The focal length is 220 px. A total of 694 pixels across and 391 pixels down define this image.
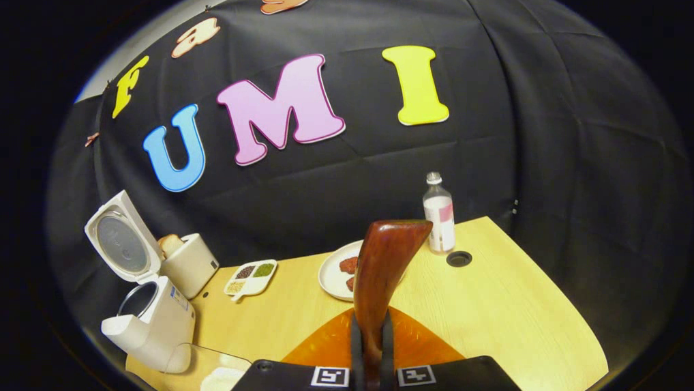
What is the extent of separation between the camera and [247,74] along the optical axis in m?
0.53

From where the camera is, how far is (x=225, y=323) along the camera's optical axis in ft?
1.21

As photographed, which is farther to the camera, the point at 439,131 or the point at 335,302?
the point at 439,131

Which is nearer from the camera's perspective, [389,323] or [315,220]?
[389,323]

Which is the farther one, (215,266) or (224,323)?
(215,266)

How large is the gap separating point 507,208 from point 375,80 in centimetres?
67.1

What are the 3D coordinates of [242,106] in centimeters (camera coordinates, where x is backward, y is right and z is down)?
(-56.3, -32.7, -31.2)

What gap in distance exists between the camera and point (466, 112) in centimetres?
54.7

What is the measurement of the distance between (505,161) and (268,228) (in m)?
0.84

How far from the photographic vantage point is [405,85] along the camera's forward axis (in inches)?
21.11

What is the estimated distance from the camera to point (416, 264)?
42.1 centimetres

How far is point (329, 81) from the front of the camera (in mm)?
541

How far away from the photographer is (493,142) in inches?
22.38

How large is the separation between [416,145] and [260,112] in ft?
1.55

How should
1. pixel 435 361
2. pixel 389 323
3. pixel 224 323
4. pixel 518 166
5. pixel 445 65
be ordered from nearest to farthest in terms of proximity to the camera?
1. pixel 435 361
2. pixel 389 323
3. pixel 224 323
4. pixel 445 65
5. pixel 518 166

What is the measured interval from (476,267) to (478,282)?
4.4cm

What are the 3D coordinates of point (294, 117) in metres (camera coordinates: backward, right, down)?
(-0.577, -0.153, -0.256)

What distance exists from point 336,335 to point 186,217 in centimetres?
84.8

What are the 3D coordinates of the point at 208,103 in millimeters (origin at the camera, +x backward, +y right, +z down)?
(-554, -471, -356)

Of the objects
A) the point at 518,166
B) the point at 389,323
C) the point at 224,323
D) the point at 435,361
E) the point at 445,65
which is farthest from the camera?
the point at 518,166

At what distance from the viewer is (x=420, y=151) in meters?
0.59

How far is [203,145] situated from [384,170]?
0.61m

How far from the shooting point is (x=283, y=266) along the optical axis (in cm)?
57.1
